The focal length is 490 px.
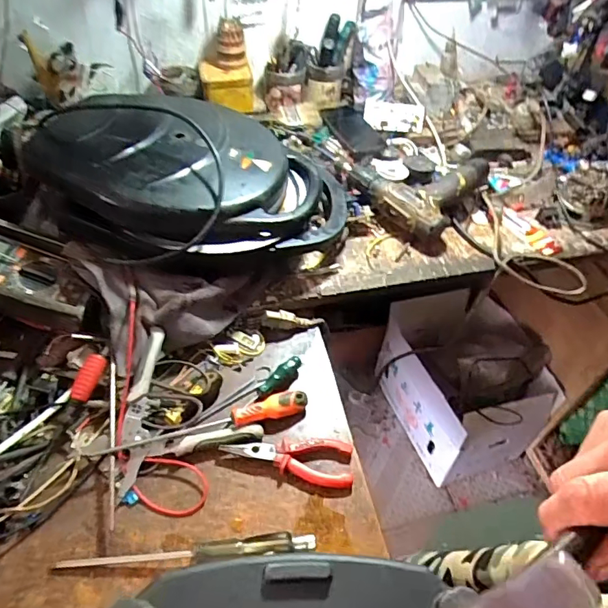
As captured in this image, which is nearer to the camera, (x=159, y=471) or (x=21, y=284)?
(x=159, y=471)

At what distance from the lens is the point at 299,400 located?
586 millimetres

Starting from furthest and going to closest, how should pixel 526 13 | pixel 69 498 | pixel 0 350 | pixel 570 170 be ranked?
pixel 526 13
pixel 570 170
pixel 0 350
pixel 69 498

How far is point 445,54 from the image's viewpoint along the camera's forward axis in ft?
3.894

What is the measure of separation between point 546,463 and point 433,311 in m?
0.501

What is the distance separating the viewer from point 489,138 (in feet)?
3.200

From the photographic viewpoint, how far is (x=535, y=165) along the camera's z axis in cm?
91.8

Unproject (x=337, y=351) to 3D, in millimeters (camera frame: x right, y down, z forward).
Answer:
(97, 139, 1454)

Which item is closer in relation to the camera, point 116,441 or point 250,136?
point 116,441

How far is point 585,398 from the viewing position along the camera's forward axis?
1.185m

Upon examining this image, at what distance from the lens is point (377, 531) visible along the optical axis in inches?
20.15

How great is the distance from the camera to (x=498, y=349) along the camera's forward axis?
1.286m

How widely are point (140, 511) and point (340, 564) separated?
0.294 meters

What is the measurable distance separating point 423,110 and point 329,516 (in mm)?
822

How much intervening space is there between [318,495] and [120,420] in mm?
232

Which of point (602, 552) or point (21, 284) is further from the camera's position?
point (21, 284)

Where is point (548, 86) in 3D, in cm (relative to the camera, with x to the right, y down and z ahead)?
(55.2, -49.1, 111.4)

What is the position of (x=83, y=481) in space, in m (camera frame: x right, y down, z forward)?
(-0.234, 0.188, 0.519)

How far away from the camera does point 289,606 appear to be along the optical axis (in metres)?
0.273

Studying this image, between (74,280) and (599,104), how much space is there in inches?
41.94

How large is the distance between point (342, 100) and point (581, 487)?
996mm

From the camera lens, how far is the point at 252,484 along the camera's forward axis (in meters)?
0.534

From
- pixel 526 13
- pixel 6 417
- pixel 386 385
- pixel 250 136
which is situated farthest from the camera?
pixel 386 385
